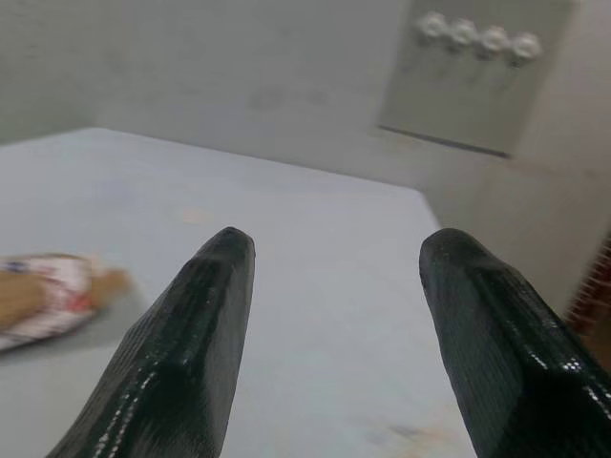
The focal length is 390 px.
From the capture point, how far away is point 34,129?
94.9cm

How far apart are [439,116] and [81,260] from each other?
74.7cm

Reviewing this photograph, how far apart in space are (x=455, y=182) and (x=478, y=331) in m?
0.882

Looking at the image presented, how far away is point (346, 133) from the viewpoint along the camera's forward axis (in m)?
0.881

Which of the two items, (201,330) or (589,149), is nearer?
(201,330)

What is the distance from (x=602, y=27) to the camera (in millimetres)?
765

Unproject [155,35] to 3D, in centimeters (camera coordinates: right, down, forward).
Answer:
(-33.2, -42.1, 85.4)

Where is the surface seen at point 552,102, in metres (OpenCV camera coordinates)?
(0.525, -0.259, 0.810)

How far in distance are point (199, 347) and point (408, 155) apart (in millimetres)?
875

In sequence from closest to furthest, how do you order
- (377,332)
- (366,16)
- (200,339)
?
(200,339), (377,332), (366,16)

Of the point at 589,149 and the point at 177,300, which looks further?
the point at 589,149

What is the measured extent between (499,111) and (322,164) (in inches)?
15.78

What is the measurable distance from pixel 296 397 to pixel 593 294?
0.944 metres

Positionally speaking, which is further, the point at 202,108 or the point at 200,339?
the point at 202,108

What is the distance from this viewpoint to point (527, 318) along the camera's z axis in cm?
6.2

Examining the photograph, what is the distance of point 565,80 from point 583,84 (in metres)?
0.039

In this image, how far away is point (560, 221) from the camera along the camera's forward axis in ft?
2.918

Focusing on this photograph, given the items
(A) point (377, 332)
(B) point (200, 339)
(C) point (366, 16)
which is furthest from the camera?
(C) point (366, 16)

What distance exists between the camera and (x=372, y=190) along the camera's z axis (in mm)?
837

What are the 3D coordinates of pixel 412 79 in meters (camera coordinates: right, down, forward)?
(0.234, -0.313, 0.827)

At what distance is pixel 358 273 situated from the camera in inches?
18.47

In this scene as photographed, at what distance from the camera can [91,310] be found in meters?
0.296

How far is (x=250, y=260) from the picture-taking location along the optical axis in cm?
9.5
